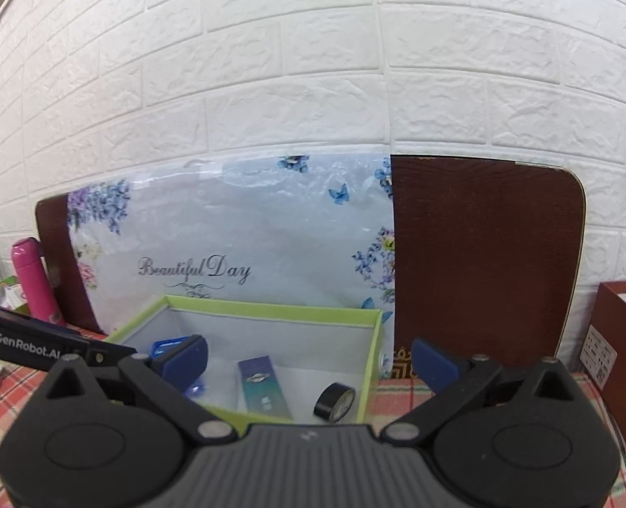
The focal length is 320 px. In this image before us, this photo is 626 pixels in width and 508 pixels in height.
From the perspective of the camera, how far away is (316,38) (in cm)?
27.4

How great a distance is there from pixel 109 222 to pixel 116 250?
4.2cm

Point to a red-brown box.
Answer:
(625, 347)

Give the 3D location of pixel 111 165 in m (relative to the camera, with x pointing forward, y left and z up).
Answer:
(0.381, 0.288, 0.128)

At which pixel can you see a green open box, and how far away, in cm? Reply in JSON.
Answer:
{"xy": [372, 347], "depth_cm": 25.8}

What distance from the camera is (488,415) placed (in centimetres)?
5.5

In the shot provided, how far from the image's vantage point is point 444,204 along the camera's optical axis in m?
0.28

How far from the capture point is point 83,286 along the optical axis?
0.44 m

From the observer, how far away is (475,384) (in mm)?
71

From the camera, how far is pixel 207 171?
12.81 inches

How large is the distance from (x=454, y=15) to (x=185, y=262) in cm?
41.2

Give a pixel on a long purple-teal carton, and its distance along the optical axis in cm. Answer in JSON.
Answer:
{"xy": [261, 383], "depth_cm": 31.5}

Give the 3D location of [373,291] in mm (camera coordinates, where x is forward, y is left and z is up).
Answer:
(318, -61, -38)

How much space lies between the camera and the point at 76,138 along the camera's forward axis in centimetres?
38.5

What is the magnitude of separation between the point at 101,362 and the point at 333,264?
229 millimetres

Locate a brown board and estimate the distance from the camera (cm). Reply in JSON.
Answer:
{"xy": [484, 257], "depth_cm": 28.0}

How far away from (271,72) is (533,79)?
27.6cm

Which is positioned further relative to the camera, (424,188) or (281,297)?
(281,297)

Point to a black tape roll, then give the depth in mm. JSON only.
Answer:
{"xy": [334, 401], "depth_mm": 274}

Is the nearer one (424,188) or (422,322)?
(424,188)

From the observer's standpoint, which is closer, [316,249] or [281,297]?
[316,249]

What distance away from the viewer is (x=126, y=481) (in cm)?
3.5
